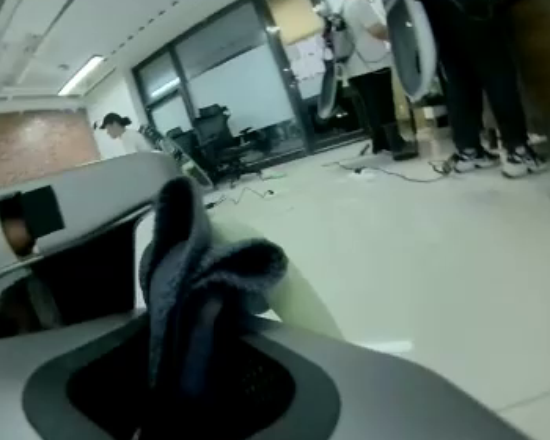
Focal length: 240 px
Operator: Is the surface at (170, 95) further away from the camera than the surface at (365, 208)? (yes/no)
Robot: Yes.
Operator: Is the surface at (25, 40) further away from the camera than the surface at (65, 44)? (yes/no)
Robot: No.
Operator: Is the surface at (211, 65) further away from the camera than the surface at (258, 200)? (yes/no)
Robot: Yes.
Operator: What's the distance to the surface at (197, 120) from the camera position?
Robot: ~9.0 feet.
